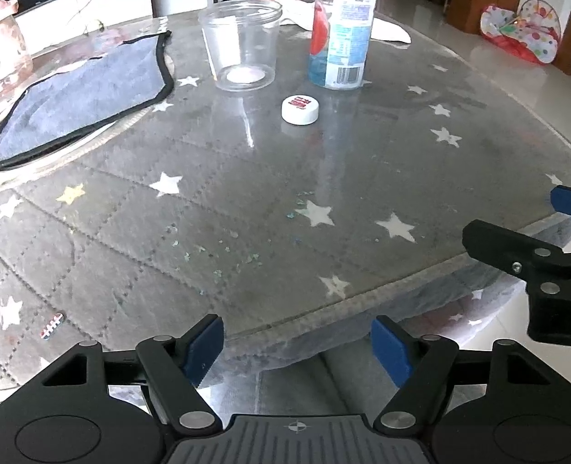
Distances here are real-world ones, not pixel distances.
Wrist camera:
Measured point to point, point [216, 219] and point [76, 307] are 10.6 cm apart.
Of point [461, 94] and point [237, 338], nearest the camera position is point [237, 338].
Straight-line distance, point [12, 295] to point [125, 221]: 10.0 cm.
Of point [76, 307] and point [190, 206], the more remote from the camera is point [190, 206].
A straight line from point [461, 94] to point [237, 338] would be 37.2 cm long.
The estimated depth of point [12, 295] from the camera is 17.3 cm.
From where the picture was taken, point [216, 219] is about 21.7 cm away.
